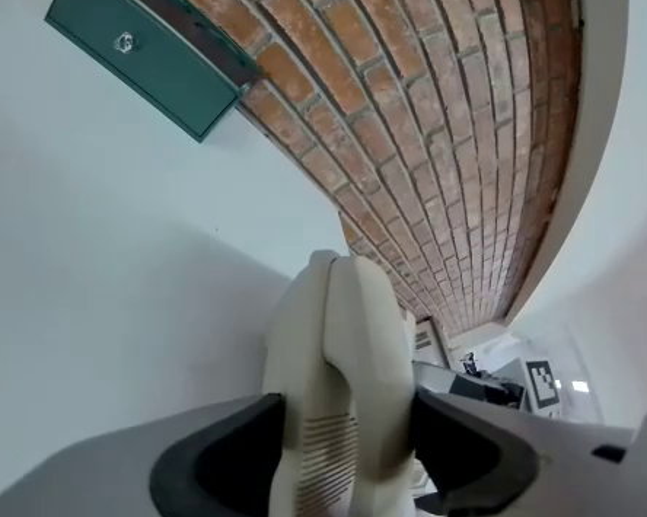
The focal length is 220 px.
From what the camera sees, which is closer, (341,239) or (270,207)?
(270,207)

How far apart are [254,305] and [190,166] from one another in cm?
14.1

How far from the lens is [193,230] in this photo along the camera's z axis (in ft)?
0.529

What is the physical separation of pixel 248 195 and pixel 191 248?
11.6 centimetres

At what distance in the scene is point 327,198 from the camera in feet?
1.632

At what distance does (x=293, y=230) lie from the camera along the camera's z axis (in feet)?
0.995

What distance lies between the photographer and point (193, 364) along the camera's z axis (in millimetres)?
112

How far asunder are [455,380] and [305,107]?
437mm

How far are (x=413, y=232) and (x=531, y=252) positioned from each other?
846 millimetres

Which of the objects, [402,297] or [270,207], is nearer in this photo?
[270,207]

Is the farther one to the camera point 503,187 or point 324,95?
point 503,187

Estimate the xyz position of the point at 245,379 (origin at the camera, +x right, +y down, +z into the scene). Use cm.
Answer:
(-5.6, 8.2, 13.6)

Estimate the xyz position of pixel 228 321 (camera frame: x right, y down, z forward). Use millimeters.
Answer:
(-69, 44, 150)

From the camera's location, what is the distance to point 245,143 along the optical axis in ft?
0.983

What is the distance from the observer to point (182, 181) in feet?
0.568

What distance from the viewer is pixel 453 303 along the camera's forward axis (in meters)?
1.243

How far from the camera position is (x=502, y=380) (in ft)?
0.511

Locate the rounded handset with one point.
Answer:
(343, 396)
